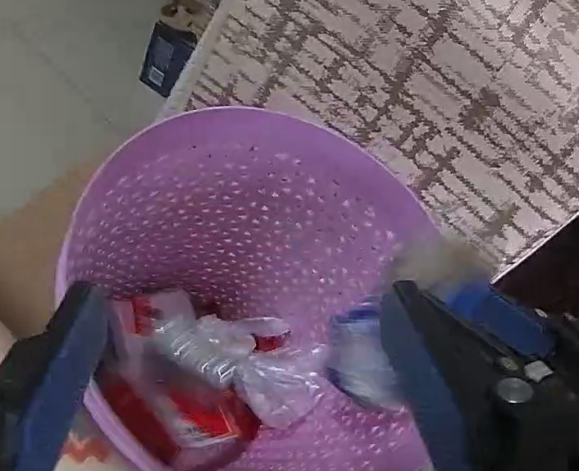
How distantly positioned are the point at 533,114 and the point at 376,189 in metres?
0.201

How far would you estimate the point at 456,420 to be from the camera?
78 mm

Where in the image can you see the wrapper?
(364, 363)

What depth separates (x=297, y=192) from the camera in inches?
12.60

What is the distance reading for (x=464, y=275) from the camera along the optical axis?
230 mm

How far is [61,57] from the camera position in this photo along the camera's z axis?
112.3cm

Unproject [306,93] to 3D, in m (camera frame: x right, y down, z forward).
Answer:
(0.018, -0.139, 0.483)

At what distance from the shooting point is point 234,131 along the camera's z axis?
0.897 ft

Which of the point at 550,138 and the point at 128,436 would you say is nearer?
the point at 128,436

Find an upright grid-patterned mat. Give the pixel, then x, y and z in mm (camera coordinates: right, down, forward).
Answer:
(430, 38), at (124, -164, 398)

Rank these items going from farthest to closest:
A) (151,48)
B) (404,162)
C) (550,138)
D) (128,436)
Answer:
(151,48) > (404,162) > (550,138) > (128,436)

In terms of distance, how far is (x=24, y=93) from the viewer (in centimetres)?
104.0

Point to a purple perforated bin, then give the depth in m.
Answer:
[249, 186], 0.312 m

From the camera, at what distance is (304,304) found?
367mm

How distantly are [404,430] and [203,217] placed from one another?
17.7 cm

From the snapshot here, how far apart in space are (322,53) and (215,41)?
120 mm

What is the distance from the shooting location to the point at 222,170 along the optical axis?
0.968 ft

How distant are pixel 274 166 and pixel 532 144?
0.256 meters

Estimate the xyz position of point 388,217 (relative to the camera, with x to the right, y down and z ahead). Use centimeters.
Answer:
(6.1, -1.0, 30.7)

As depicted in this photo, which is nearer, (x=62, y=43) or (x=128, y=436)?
(x=128, y=436)
